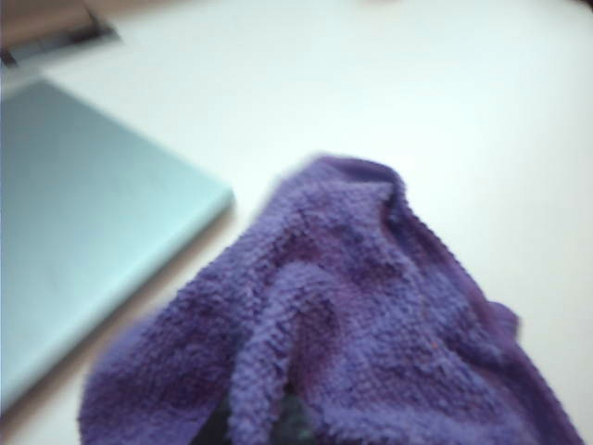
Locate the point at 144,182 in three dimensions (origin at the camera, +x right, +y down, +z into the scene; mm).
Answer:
(-114, -29, 299)

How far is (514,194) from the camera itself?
0.332m

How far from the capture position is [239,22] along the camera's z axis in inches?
19.32

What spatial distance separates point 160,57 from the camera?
1.437 ft

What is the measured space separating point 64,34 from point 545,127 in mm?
504

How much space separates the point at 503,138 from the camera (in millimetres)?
377

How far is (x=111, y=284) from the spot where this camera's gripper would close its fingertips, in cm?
18.4

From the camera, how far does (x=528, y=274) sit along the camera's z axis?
28.5cm

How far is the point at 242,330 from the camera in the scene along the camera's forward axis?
0.094 meters

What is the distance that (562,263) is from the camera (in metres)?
0.292

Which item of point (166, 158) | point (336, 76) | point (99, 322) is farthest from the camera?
point (336, 76)

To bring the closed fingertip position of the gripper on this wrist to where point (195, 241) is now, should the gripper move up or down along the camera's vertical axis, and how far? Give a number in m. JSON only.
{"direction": "up", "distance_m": 0.026}

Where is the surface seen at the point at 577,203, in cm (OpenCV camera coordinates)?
(21.3, -1.6, 32.9)

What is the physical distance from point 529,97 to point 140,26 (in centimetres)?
42.3

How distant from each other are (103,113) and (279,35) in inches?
8.85

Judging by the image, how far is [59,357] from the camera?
9.06 inches

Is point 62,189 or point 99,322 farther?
point 62,189

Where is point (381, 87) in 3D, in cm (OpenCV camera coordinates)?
(7.7, -13.5, 42.0)

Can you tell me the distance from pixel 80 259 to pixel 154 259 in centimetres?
4.3

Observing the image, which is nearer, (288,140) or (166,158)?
(166,158)

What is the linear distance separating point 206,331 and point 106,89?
0.375 metres

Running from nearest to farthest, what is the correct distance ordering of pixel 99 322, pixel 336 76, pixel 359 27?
1. pixel 99 322
2. pixel 336 76
3. pixel 359 27

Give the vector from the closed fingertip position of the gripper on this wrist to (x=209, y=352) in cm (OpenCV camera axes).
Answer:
(-1.2, -0.9, 0.1)

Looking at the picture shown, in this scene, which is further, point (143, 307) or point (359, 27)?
point (359, 27)

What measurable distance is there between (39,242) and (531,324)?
30.9 centimetres

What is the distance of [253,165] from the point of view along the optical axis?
1.120ft

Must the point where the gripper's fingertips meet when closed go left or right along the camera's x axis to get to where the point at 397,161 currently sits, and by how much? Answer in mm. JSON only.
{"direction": "right", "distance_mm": 87}
